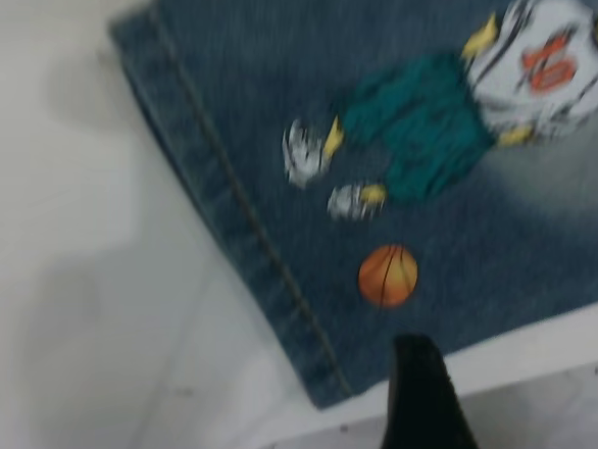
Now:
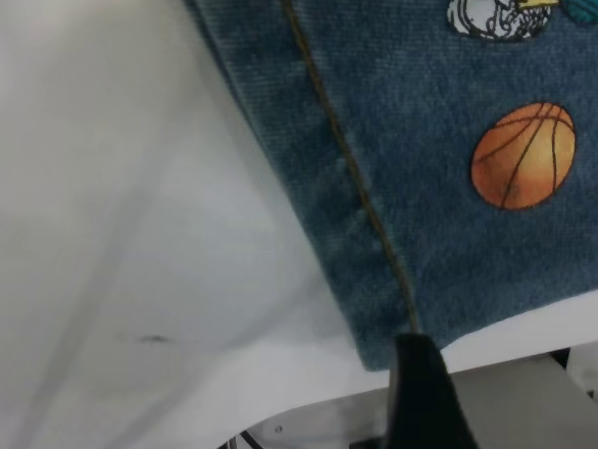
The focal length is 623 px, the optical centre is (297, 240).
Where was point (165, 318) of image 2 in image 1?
[184, 393]
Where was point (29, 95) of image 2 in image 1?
[113, 267]
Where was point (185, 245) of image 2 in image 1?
[194, 345]
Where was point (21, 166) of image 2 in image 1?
[107, 305]
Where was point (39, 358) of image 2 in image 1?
[110, 421]
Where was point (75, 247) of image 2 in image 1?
[133, 349]
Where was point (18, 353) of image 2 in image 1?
[99, 418]
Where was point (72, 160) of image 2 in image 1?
[133, 300]
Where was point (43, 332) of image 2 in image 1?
[113, 403]
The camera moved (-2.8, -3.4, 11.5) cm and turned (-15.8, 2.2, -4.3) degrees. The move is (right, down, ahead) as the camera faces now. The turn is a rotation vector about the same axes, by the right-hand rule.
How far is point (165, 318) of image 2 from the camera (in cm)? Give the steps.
Match in image 1: (184, 393)
Lens distortion: small
Without the rotation = (184, 393) rotated by (15.8, -2.2, 4.3) degrees = (158, 209)
Disparity in y = 209 − 318 = -109 px
Pixels from centre = 209 − 240 = -31 px
Depth = (focal length × move down − pixels from centre × move ahead) ÷ disparity = (623 × (-3.4) − (-31) × 11.5) ÷ (-109) = (-2118.2 − (-356.5)) ÷ (-109) = -1761.7 ÷ (-109) = 16.2 cm
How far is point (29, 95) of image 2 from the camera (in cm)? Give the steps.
Match in image 1: (113, 267)
Lens distortion: small
Without the rotation = (113, 267) rotated by (15.8, -2.2, 4.3) degrees = (86, 76)
Disparity in x = 86 − 29 = 57 px
Pixels from centre = 86 − 297 = -211 px
Depth = (focal length × move right − pixels from centre × move ahead) ÷ disparity = (623 × (-2.8) − (-211) × 11.5) ÷ 57 = (-1744.4 − (-2426.5)) ÷ 57 = 682.1 ÷ 57 = 12.0 cm
